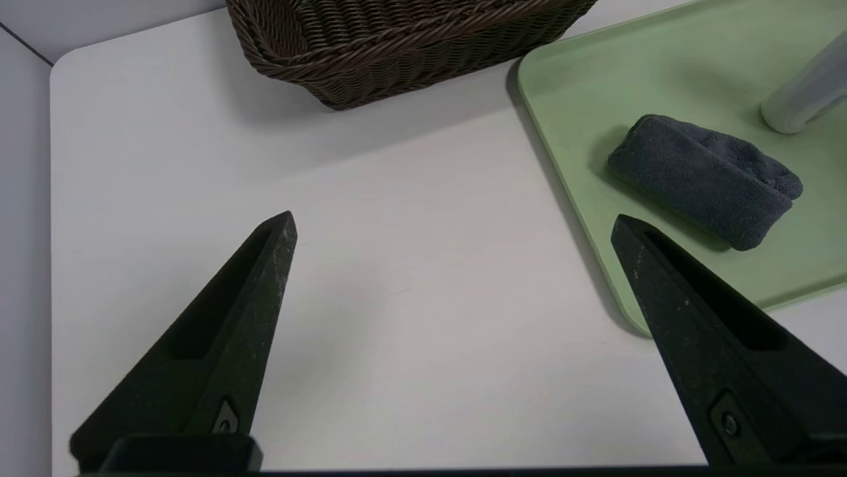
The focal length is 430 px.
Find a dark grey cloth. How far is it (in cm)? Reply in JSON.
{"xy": [701, 169], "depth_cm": 29.3}
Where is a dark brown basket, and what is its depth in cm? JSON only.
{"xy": [366, 50], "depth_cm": 28.6}
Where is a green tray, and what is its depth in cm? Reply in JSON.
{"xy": [689, 63], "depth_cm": 38.0}
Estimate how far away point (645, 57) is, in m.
0.386
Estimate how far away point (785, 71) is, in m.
0.371
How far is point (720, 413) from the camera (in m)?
0.080
